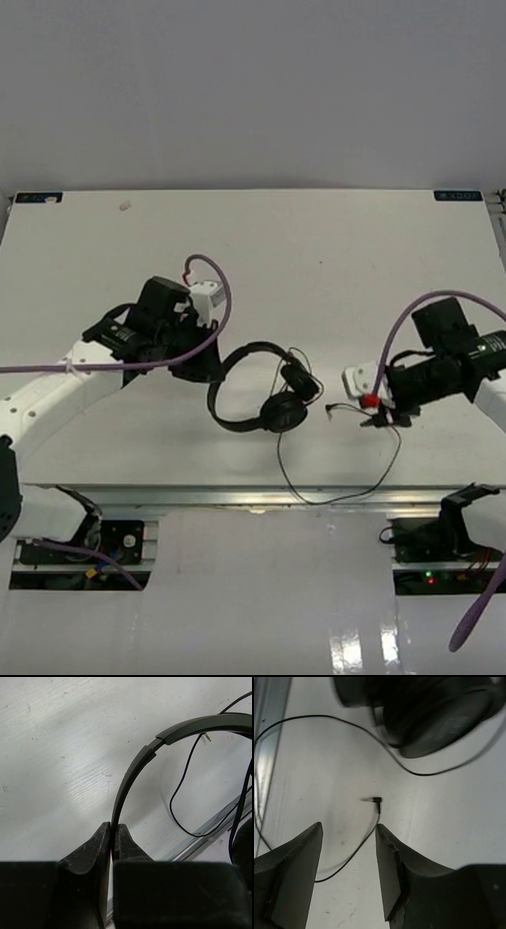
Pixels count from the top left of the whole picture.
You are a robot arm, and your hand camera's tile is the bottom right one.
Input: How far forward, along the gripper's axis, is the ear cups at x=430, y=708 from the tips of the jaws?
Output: 3.8 centimetres.
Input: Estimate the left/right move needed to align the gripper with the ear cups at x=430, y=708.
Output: 4.9 centimetres right.
